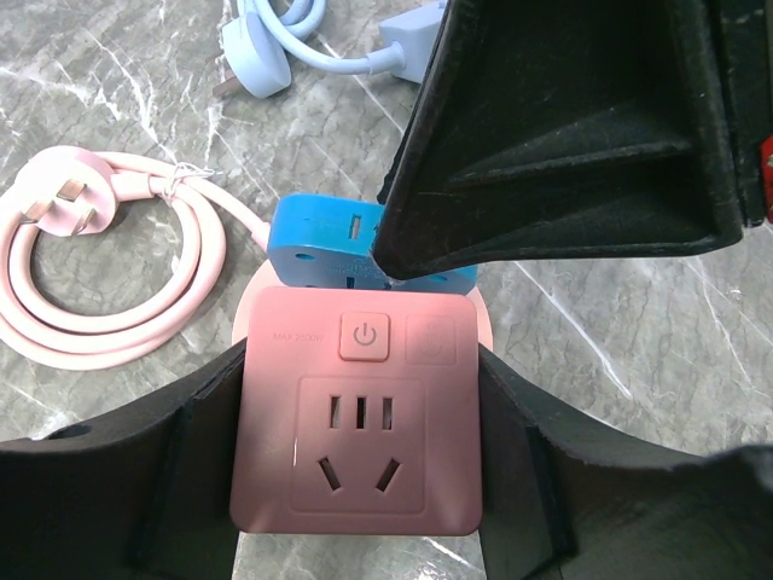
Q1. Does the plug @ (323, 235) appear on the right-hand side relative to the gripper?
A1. No

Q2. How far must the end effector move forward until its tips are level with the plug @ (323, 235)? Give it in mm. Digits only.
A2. 14

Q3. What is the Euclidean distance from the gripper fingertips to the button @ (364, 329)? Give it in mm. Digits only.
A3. 32

